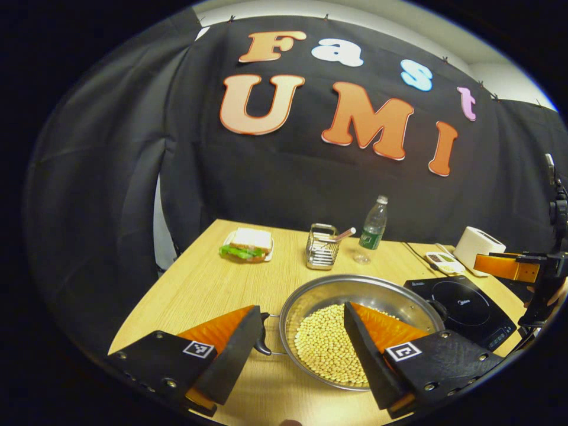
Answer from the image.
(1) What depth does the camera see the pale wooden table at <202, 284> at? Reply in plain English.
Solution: Seen from the camera, the pale wooden table at <202, 284> lies at a depth of 0.347 m.
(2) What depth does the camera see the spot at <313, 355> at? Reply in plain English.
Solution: Seen from the camera, the spot at <313, 355> lies at a depth of 0.200 m.
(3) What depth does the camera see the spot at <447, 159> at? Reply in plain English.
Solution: Seen from the camera, the spot at <447, 159> lies at a depth of 0.606 m.
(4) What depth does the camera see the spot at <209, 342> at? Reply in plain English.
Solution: Seen from the camera, the spot at <209, 342> lies at a depth of 0.079 m.
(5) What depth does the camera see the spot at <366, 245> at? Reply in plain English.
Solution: Seen from the camera, the spot at <366, 245> lies at a depth of 0.510 m.
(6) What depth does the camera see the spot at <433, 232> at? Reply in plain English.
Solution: Seen from the camera, the spot at <433, 232> lies at a depth of 0.757 m.
